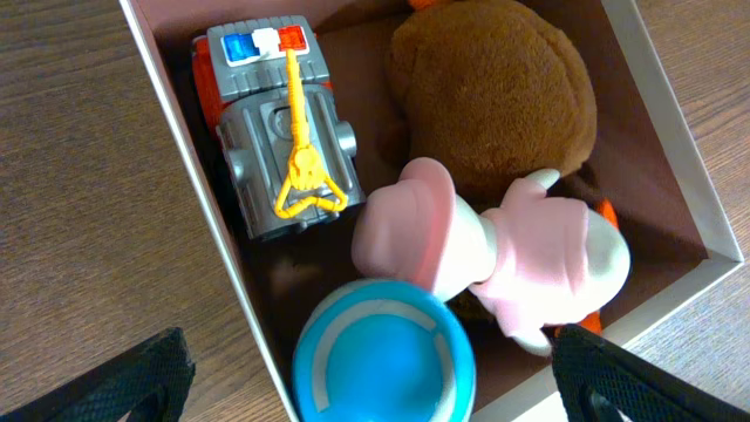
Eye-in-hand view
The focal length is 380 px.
Length of the toy truck at (246, 50) (centimetres)? Answer: The longest side of the toy truck at (246, 50) is approximately 7.8 centimetres.
What's the minimum gripper opening that fits around the toy truck at (246, 50) (centimetres)? Answer: The physical width of the toy truck at (246, 50) comes out to 4.6 centimetres.
Which of the blue toy at (383, 356) and the pink duck toy at (537, 256) is the camera farther from? Answer: Of the blue toy at (383, 356) and the pink duck toy at (537, 256), the more distant from the viewpoint is the pink duck toy.
